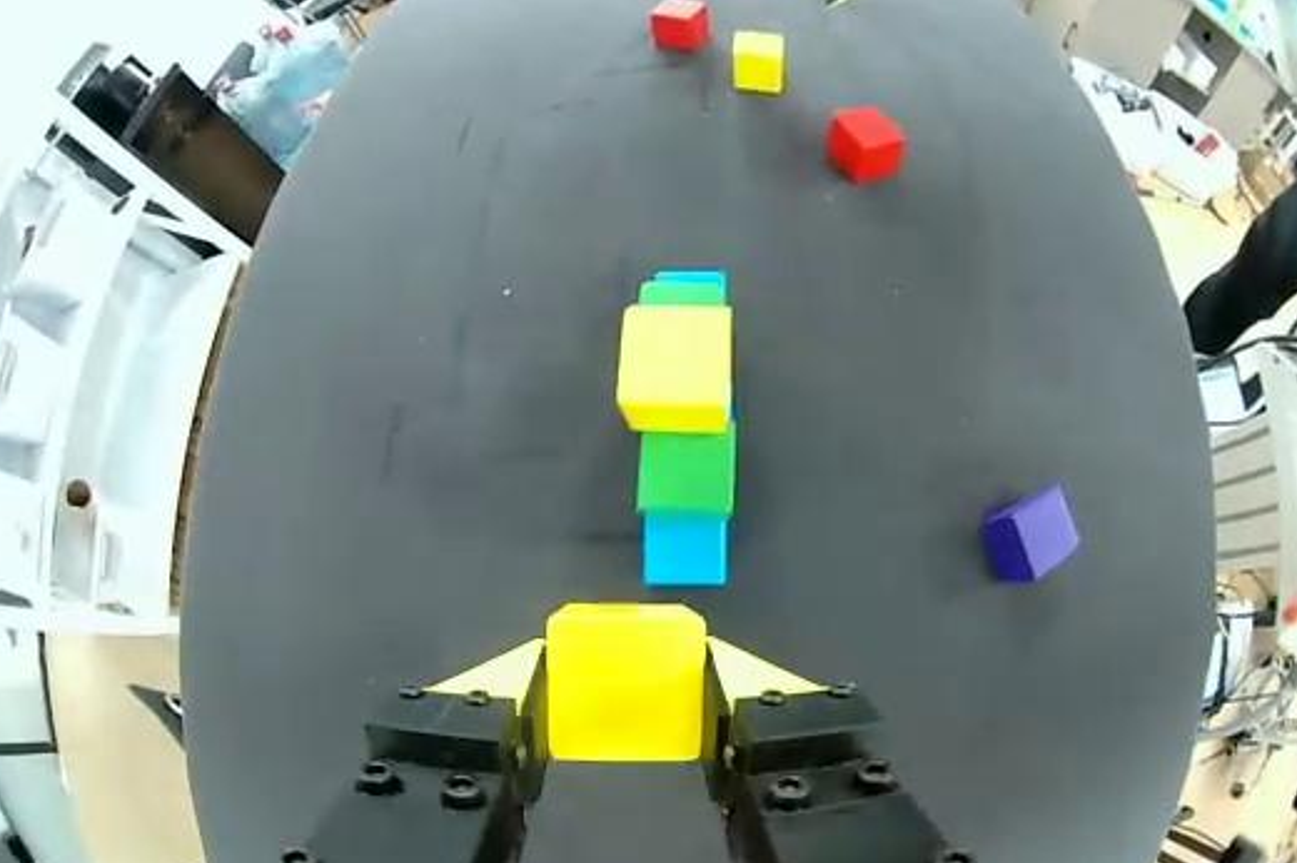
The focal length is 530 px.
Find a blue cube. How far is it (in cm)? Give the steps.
Pixel: (684, 547)
Edges: (644, 549), (727, 549)
Apparent span = 727 − 644 = 83 px
Physical span ≈ 3.0 cm
Distance from the camera = focal length × physical span ÷ apparent span = 530 × 3.0 ÷ 83 = 19.2 cm
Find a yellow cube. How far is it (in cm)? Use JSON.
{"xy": [624, 659], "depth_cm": 9.8}
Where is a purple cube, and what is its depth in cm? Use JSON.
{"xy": [1033, 535], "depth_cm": 16.5}
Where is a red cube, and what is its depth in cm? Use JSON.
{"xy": [861, 143], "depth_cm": 21.8}
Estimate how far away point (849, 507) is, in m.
0.211
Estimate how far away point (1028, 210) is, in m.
0.225
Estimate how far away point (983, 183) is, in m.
0.234
